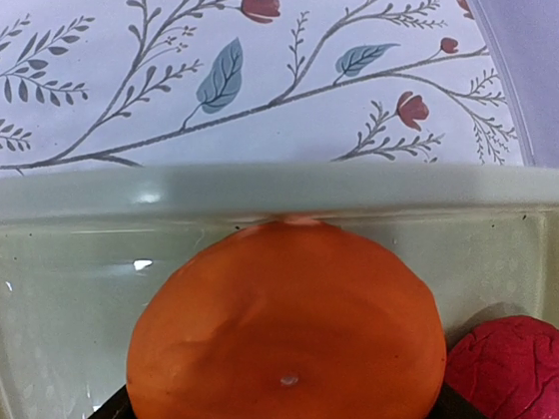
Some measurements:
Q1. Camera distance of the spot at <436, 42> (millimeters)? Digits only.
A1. 130

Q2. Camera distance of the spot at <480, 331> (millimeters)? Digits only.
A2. 114

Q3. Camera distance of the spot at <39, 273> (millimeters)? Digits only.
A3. 107

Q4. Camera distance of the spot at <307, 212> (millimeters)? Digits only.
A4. 75

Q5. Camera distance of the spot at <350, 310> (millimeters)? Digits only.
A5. 65

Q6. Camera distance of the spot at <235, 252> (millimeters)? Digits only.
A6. 71

